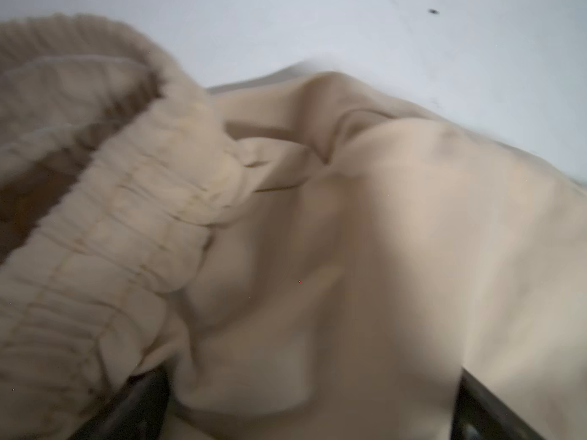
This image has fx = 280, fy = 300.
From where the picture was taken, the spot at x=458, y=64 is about 0.154 m away.
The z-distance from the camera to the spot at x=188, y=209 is 0.092 m.
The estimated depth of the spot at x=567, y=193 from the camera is 0.142 m.
